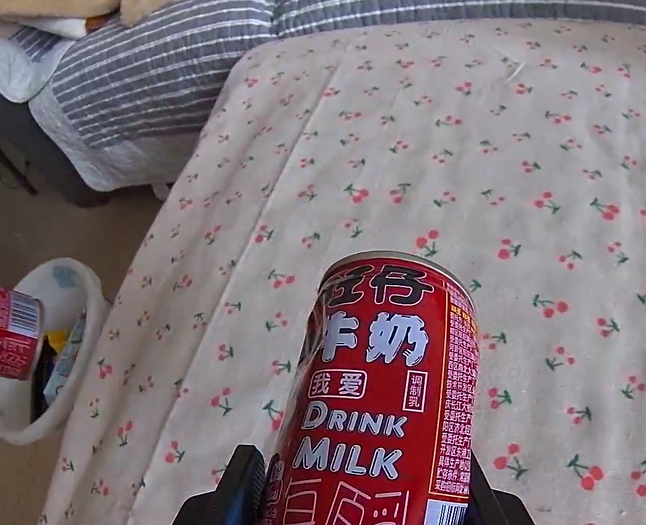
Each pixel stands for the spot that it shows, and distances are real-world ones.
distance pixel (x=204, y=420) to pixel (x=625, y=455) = 22 cm
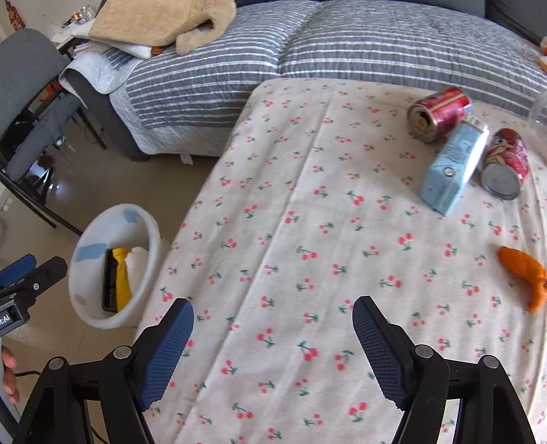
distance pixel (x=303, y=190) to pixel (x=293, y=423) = 21 cm
